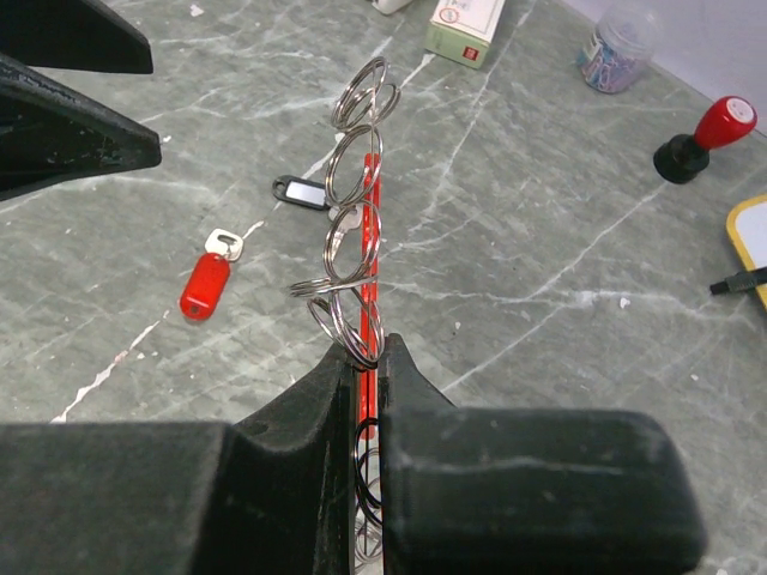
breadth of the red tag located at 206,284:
2.2 cm
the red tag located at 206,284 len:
4.6 cm
